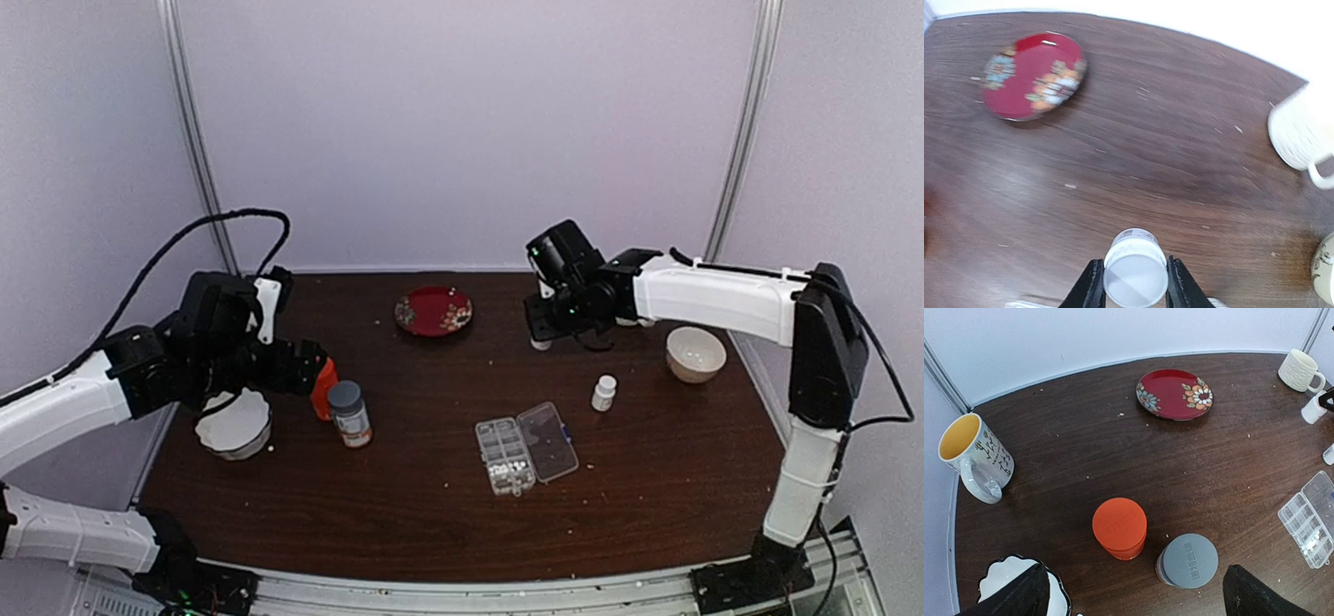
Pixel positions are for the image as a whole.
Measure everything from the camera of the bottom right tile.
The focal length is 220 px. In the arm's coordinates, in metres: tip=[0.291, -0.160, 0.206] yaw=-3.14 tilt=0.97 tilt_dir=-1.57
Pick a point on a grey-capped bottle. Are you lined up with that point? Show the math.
Grey-capped bottle: pixel (1187, 561)
Going straight down, the gripper lands at: (1137, 584)
Gap right in the picture: about 0.045 m
Gap up in the picture: about 0.019 m
Picture right, in the arm's axes = (cos(yaw), sin(yaw)) = (cos(-3.14), sin(-3.14)) = (-1.000, -0.002)
Picture up, in the arm's axes = (-sin(yaw), cos(yaw)) = (0.002, -1.000)
Move = gap right * picture right + gap up * picture up = 0.045 * (-1.000, -0.002) + 0.019 * (0.002, -1.000) = (-0.045, -0.019) m
Target = tip + move = (0.291, -0.160) + (-0.045, -0.019) = (0.246, -0.179) m
Length of the move = sqrt((-0.045)^2 + (-0.019)^2) = 0.049 m
Lined up (within 0.02 m)? 0.049 >= 0.02, so no
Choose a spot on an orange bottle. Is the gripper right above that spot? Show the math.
Orange bottle: pixel (1120, 527)
Going straight down, the gripper lands at: (1137, 584)
Gap right in the picture: about -0.016 m
Gap up in the picture: about 0.051 m
Picture right, in the arm's axes = (cos(yaw), sin(yaw)) = (cos(-3.14), sin(-3.14)) = (-1.000, -0.002)
Picture up, in the arm's axes = (-sin(yaw), cos(yaw)) = (0.002, -1.000)
Move = gap right * picture right + gap up * picture up = -0.016 * (-1.000, -0.002) + 0.051 * (0.002, -1.000) = (0.016, -0.051) m
Target = tip + move = (0.291, -0.160) + (0.016, -0.051) = (0.307, -0.211) m
Length of the move = sqrt(0.016^2 + (-0.051)^2) = 0.053 m
Lined up (within 0.02 m)? 0.053 >= 0.02, so no
